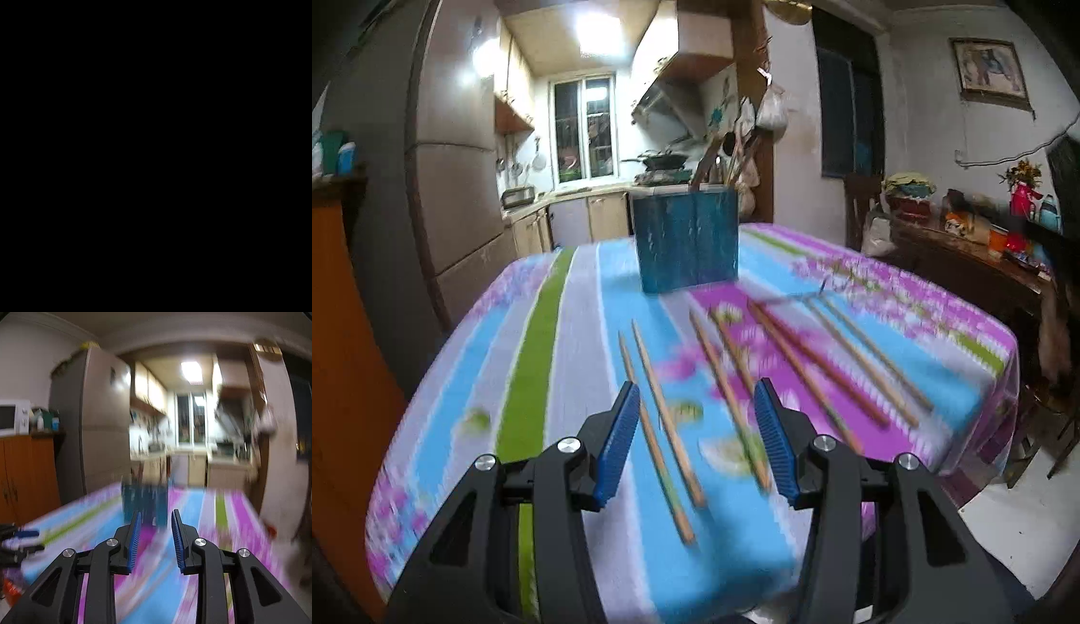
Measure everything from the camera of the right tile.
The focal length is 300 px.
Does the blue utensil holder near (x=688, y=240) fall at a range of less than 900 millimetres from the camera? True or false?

true

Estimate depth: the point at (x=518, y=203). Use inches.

~94.1 inches

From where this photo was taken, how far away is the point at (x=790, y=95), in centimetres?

~119.3 centimetres

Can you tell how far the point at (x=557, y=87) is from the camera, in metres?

~2.313 metres

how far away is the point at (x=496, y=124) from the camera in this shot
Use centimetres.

~172.4 centimetres

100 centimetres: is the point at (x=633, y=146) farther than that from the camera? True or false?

true

